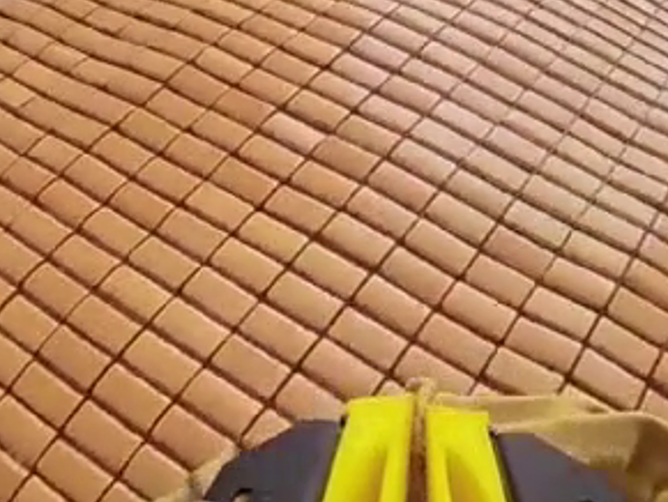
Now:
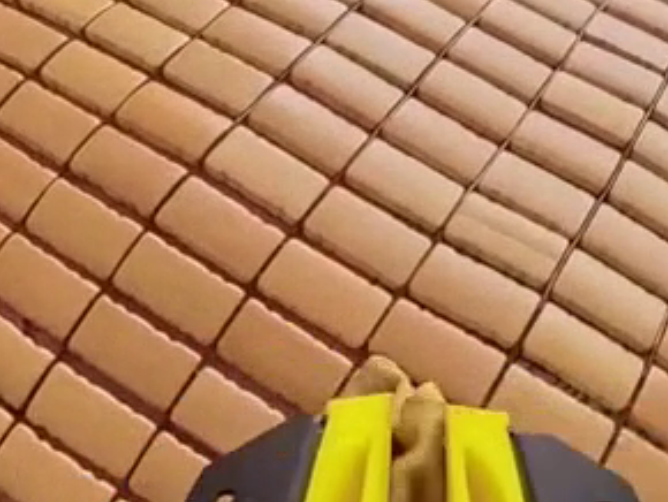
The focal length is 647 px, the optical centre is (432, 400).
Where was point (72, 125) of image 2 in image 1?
[151, 402]
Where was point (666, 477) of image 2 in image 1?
out of view
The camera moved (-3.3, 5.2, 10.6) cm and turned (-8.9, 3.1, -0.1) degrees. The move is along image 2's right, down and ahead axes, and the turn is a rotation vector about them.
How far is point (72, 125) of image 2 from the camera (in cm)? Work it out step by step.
In image 1: (151, 402)
Lens distortion: too large to triangulate
Estimated depth ≈ 20.4 cm
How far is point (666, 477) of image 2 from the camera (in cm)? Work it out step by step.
In image 1: out of view, so can't triangulate
Estimated depth ≈ 21.1 cm
